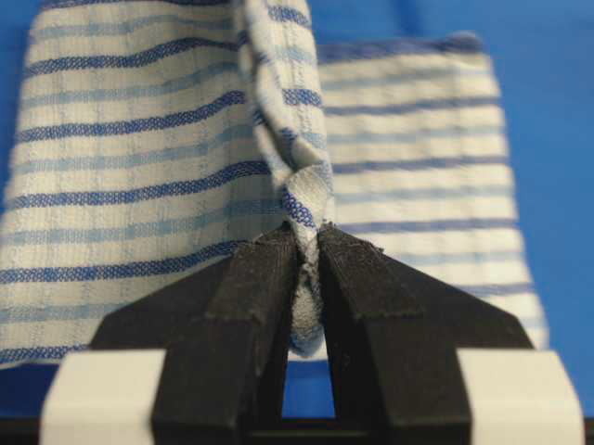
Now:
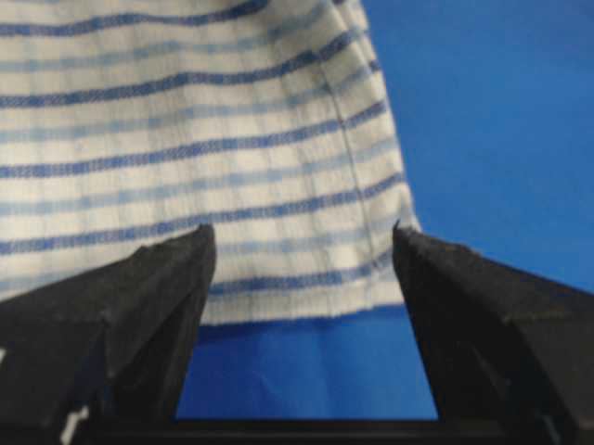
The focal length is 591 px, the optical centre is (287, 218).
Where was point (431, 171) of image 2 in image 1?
[545, 227]
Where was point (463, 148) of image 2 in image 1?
[576, 207]
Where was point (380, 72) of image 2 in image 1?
[497, 132]
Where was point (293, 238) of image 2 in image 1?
hidden
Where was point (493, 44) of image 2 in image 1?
out of view
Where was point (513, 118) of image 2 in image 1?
out of view
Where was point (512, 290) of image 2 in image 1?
on the gripper
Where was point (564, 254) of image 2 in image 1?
out of view
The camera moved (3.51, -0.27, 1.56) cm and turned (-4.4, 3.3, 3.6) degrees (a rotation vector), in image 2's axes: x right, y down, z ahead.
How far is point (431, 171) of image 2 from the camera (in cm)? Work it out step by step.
Same point in image 1: (545, 227)
Lens distortion: small
With the camera's turn undone = (545, 227) rotated by (4.4, -3.3, -3.6) degrees = (505, 167)
Shift in x = 505 - 431 = 74 px
Pixels from centre = 505 - 287 = 218 px
Depth = (focal length · move right - pixels from centre · move ahead) / shift = (591 · 3.51 - 218 · 1.56) / 74 = (2074.41 - 340.08) / 74 = 1734.33 / 74 = 23.4 cm
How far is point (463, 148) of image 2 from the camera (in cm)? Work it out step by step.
Same point in image 1: (576, 207)
Lens distortion: small
With the camera's turn undone = (576, 207) rotated by (4.4, -3.3, -3.6) degrees = (534, 146)
Shift in x = 534 - 463 = 71 px
Pixels from centre = 534 - 287 = 247 px
Depth = (focal length · move right - pixels from centre · move ahead) / shift = (591 · 3.51 - 247 · 1.56) / 71 = (2074.41 - 385.32) / 71 = 1689.09 / 71 = 23.8 cm
